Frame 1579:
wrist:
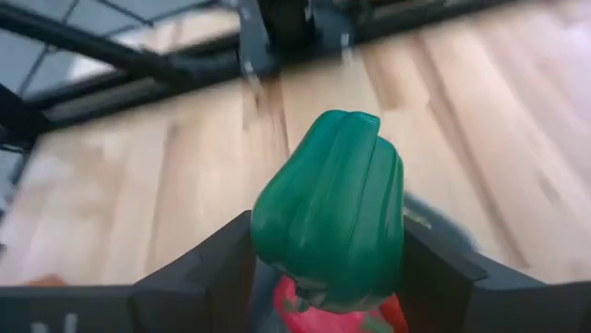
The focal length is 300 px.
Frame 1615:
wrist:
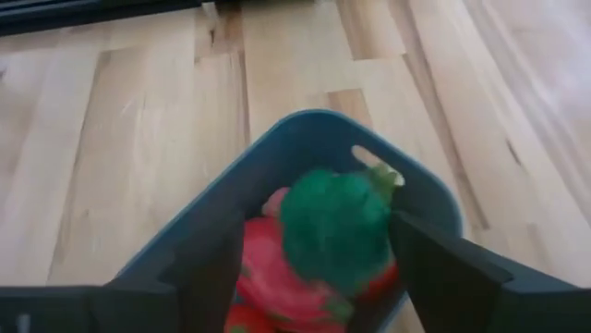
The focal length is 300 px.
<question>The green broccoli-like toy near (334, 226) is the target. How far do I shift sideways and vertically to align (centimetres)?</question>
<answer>Right 0.5 cm / down 0.5 cm.</answer>
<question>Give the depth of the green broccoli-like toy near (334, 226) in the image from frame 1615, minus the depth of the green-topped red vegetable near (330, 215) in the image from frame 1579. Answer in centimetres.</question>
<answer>4.1 cm.</answer>
